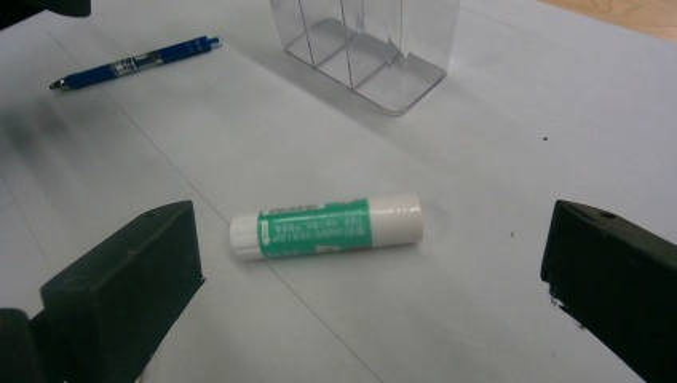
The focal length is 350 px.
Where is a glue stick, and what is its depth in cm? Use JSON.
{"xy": [368, 222], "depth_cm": 16.9}
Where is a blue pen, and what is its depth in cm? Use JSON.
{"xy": [195, 47], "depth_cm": 29.8}
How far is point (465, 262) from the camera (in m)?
0.176
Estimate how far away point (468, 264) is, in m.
0.175
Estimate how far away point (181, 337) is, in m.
0.174
